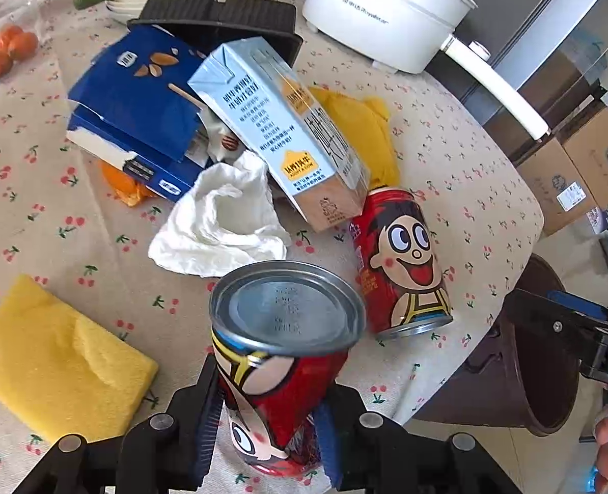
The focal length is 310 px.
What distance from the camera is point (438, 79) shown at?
0.578 metres

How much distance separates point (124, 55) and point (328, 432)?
0.631ft

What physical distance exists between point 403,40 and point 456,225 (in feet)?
0.917

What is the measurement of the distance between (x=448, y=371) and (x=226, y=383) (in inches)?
7.12

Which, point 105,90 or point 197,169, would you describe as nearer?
point 105,90

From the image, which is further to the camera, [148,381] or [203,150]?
[203,150]

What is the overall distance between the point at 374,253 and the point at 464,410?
0.346 meters

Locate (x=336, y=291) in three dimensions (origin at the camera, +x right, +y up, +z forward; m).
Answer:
(0.010, -0.013, 0.094)

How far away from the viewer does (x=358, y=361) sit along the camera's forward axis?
7.17 inches

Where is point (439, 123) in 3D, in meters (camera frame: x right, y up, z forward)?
(0.186, 0.170, 0.374)

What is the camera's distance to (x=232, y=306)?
8.4cm

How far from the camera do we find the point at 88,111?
12.2cm

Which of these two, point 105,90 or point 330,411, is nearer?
point 330,411

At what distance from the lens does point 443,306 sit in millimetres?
162

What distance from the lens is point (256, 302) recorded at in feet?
0.286

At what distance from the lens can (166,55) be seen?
0.480 ft

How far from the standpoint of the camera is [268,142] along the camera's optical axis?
16.4 centimetres

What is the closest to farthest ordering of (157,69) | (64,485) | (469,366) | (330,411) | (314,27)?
(64,485)
(330,411)
(157,69)
(469,366)
(314,27)

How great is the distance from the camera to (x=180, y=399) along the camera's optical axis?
81mm

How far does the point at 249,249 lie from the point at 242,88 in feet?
0.283

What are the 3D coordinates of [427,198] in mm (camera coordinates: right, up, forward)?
(114, 46, 268)

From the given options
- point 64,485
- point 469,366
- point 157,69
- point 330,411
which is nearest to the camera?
point 64,485

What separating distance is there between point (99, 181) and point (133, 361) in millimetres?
128
